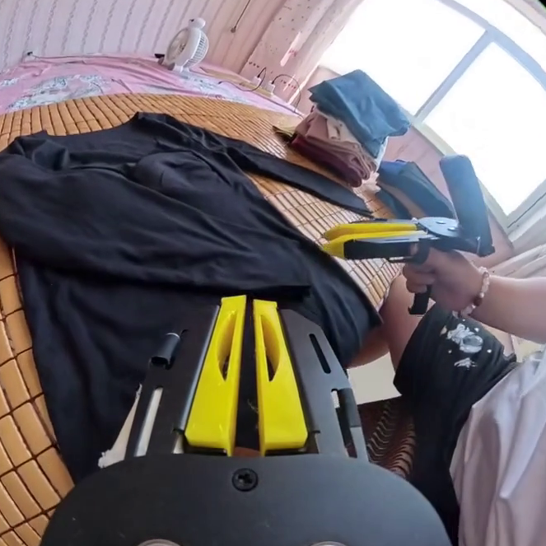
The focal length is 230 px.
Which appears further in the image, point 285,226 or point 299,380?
point 285,226

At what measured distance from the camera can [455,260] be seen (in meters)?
0.206

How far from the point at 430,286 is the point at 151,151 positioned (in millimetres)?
421

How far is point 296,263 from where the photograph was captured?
0.280 m

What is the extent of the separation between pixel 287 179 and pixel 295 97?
135.4cm

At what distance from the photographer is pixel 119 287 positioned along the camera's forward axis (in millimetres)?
163

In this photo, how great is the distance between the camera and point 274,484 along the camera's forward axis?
0.039 metres

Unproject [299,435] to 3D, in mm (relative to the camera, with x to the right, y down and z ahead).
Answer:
(9, 46, 57)

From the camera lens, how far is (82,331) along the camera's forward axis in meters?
0.129

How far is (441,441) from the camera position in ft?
0.639

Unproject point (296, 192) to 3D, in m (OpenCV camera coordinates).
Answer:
(0.045, -0.148, 0.414)

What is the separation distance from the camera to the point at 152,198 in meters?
0.222

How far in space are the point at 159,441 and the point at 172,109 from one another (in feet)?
1.978

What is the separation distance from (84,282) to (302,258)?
23.9cm

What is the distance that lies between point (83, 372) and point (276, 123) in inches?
32.69

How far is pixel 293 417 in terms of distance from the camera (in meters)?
0.062

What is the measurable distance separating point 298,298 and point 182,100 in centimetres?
61.3

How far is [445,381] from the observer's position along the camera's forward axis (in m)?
0.244

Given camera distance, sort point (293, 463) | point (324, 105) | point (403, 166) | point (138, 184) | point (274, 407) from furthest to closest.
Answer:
point (403, 166)
point (324, 105)
point (138, 184)
point (274, 407)
point (293, 463)

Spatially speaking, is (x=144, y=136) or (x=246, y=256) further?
(x=144, y=136)

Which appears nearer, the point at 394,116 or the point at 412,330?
the point at 412,330

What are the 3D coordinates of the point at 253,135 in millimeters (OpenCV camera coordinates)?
(-43, -343, 524)

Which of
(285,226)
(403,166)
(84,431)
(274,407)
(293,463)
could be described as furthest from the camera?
(403,166)
